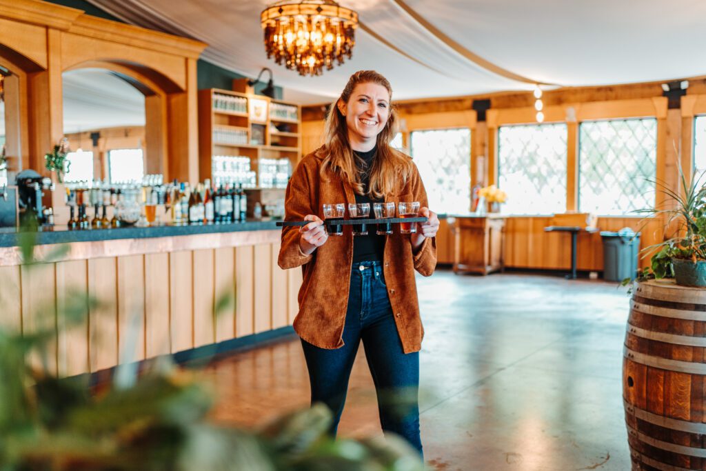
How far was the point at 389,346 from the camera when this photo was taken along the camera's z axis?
2189 millimetres

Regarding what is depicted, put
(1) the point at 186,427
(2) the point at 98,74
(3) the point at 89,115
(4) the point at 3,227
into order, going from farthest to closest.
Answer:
(3) the point at 89,115 → (2) the point at 98,74 → (4) the point at 3,227 → (1) the point at 186,427

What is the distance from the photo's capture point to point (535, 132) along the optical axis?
1126 centimetres

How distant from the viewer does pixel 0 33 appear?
236 inches

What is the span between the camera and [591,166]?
10797 millimetres

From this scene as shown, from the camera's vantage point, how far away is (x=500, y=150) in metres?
11.6

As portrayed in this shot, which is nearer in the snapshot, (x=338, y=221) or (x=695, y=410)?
(x=338, y=221)

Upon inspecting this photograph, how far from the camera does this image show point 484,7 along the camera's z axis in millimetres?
6398

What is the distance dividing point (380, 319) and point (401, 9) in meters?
5.11

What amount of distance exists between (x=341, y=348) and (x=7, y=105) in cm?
592

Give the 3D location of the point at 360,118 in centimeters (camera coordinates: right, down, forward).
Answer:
(2, -38, 220)

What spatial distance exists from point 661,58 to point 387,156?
7.44 m

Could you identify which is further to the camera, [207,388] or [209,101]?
[209,101]

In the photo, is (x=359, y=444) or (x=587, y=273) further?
(x=587, y=273)

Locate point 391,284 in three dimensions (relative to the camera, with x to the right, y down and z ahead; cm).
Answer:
(12, 16, 220)

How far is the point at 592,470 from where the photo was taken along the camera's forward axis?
120 inches

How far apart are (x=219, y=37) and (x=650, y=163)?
667cm

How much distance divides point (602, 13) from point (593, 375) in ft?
12.1

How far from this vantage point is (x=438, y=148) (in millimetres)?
12164

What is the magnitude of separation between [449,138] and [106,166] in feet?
31.7

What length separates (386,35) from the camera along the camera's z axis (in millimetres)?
7699

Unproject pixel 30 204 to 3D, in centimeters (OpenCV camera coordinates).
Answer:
(-238, -23, 498)

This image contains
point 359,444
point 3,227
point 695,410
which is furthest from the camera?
point 3,227
